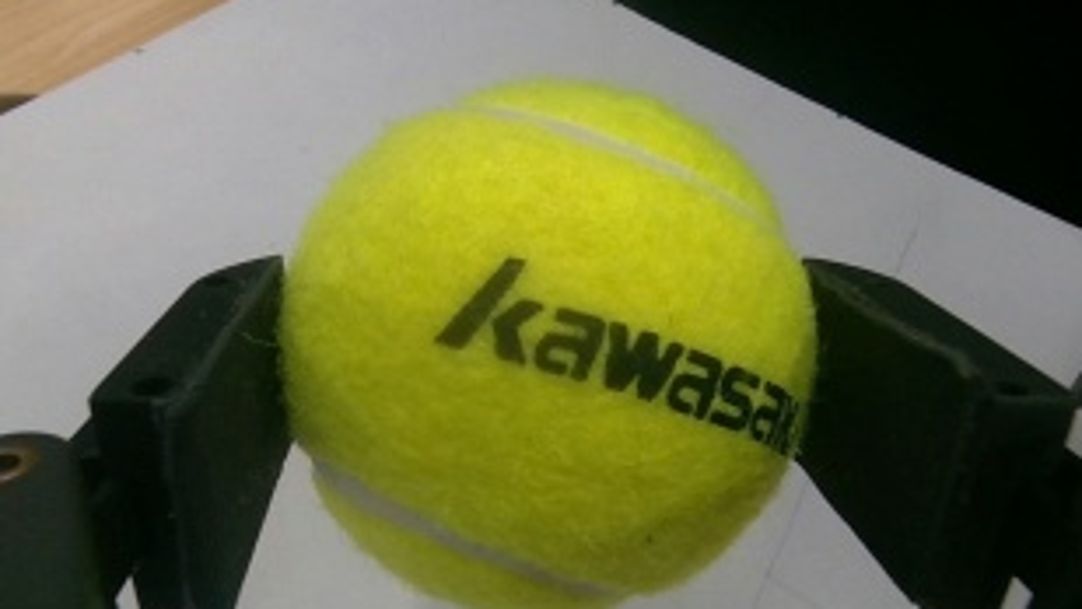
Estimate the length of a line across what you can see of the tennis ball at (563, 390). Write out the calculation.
True size: about 5.0 cm
Edge pixels: (455, 105), (640, 592)
Size in pixels = sqrt((640 - 455)^2 + (592 - 105)^2) = 521 px
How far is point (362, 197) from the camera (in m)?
0.07
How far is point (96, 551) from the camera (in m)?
0.06
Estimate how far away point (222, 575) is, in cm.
8.0
